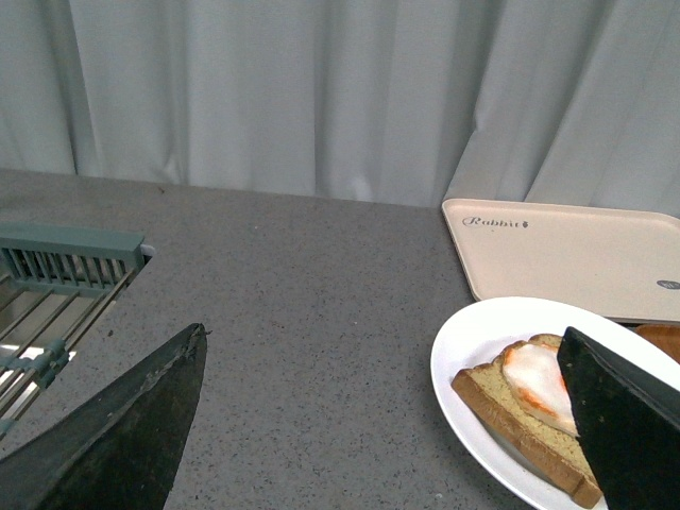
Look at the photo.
- Work out the vector from the gripper's fingertips to the slice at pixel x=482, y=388, giving x, y, z in centimetres along the camera axes x right, y down, z forward.
= 10.0, 7.9, 22.3
- Please state where the egg is relative to the camera as three numbers (x, y, z) in centimetres, using axes x right, y down, z forward.
= 15.4, 9.0, 33.7
